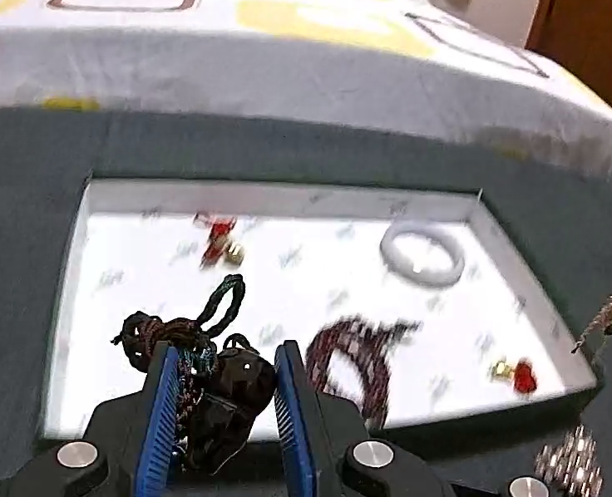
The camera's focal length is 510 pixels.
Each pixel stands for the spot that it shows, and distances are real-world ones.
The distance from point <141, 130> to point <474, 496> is fifty centimetres.
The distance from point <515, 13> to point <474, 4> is twenty-three centimetres.
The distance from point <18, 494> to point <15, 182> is thirty-eight centimetres.
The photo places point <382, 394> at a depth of twenty-eight centimetres.
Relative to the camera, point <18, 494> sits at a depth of six centimetres.
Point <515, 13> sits two hundred one centimetres from the camera.
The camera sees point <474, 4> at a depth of one hundred ninety-five centimetres.
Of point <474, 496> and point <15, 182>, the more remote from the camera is point <15, 182>.
